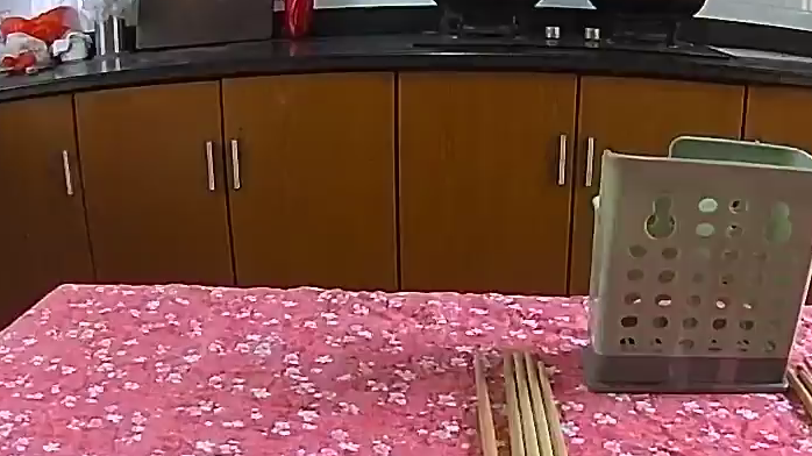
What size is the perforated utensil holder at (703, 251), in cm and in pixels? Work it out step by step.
True span ~ 14.9 cm
Opposite edges: (701, 391), (717, 140)
Span in pixels = sqrt((717 - 701)**2 + (391 - 140)**2) = 252 px
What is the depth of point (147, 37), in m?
1.691
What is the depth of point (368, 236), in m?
1.484
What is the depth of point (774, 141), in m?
1.460
